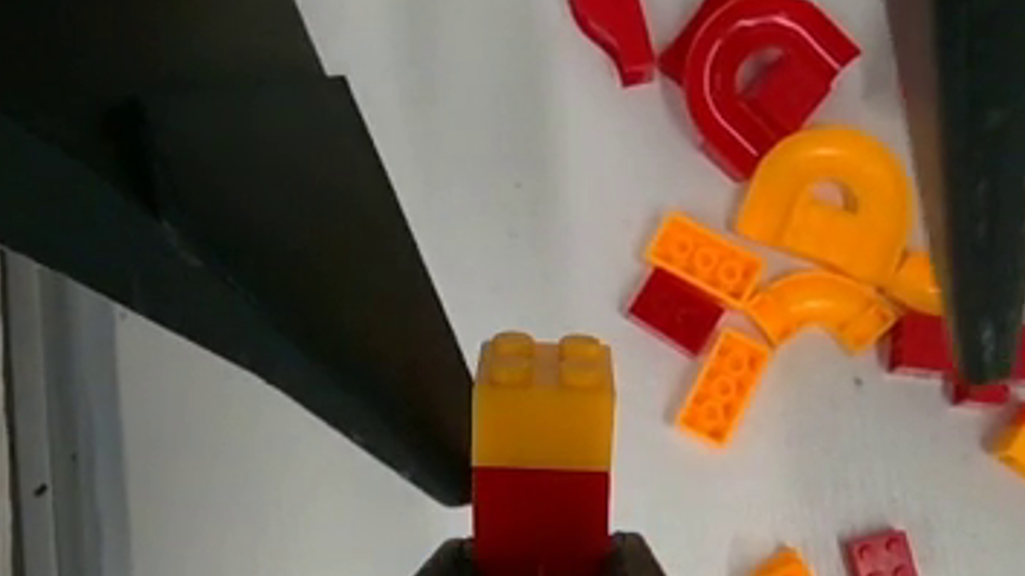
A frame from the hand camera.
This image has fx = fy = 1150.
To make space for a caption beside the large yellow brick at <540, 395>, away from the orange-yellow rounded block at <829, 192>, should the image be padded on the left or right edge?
Left.
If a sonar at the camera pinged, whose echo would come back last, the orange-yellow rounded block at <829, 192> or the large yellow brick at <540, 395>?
The orange-yellow rounded block.
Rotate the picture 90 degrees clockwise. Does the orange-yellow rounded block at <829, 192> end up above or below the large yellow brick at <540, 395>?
Below.
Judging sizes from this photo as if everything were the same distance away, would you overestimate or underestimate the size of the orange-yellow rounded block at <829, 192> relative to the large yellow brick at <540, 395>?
Underestimate.
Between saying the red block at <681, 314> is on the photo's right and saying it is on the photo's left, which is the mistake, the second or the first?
The second.
